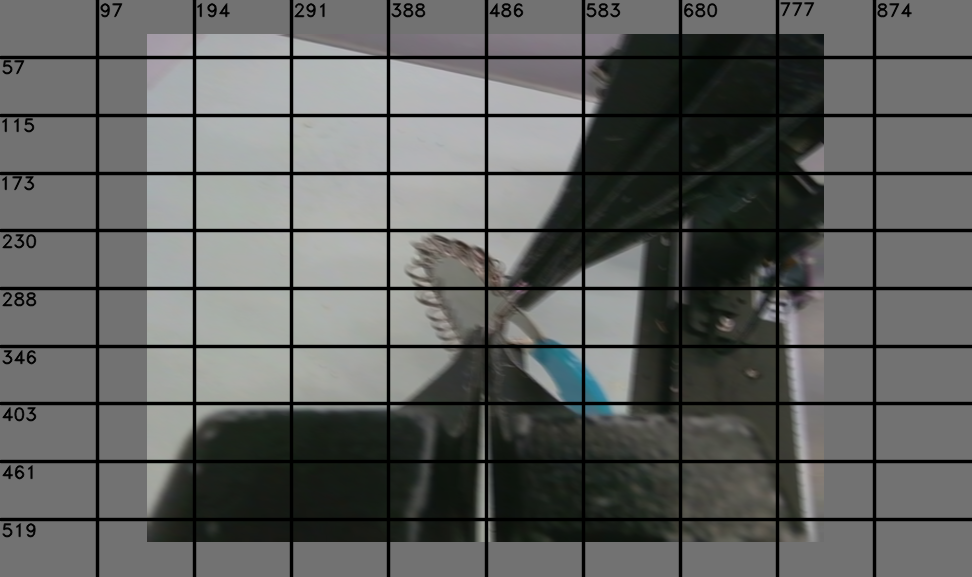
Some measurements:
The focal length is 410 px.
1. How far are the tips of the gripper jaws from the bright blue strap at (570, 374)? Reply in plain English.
The fingertips are 4.5cm from the bright blue strap at (570, 374).
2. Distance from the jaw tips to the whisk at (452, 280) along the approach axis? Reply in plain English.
It's 4.4cm.
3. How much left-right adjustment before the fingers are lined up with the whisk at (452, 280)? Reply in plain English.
Something like 1.5cm to the left.
